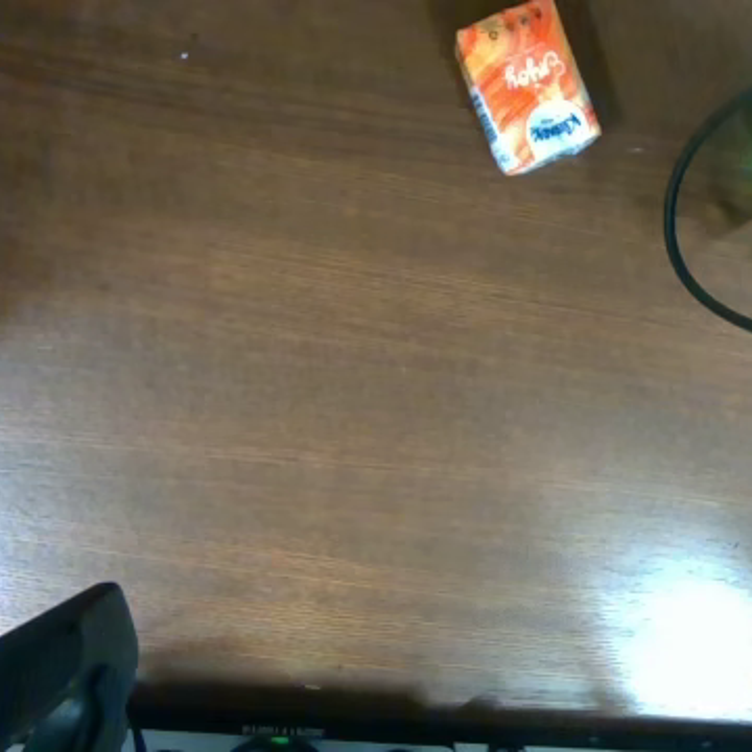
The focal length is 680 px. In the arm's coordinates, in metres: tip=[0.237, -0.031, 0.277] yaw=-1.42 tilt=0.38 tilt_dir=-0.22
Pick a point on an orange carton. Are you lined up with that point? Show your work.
Orange carton: pixel (517, 59)
Going straight down, the gripper lands at: (396, 385)
Gap right in the picture ~ 0.058 m
Gap up in the picture ~ 0.168 m
Picture right, in the arm's axes = (cos(yaw), sin(yaw)) = (cos(-1.42), sin(-1.42)) = (0.150, -0.989)
Picture up, in the arm's axes = (-sin(yaw), cos(yaw)) = (0.989, 0.150)
Move = gap right * picture right + gap up * picture up = 0.058 * (0.150, -0.989) + 0.168 * (0.989, 0.150) = (0.175, -0.032) m
Goal = tip + move = (0.237, -0.031) + (0.175, -0.032) = (0.412, -0.063) m
Distance to move = sqrt(0.175**2 + (-0.032)**2) = 0.178 m
Lined up (within 0.02 m)? 0.178 >= 0.02, so no
